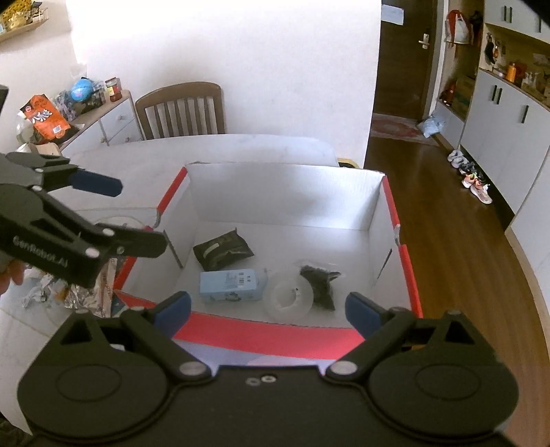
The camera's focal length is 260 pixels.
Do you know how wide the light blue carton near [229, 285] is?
about 39 mm
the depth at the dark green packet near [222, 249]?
about 354 mm
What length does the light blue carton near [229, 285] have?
about 82 mm
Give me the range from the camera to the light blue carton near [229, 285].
about 295 mm
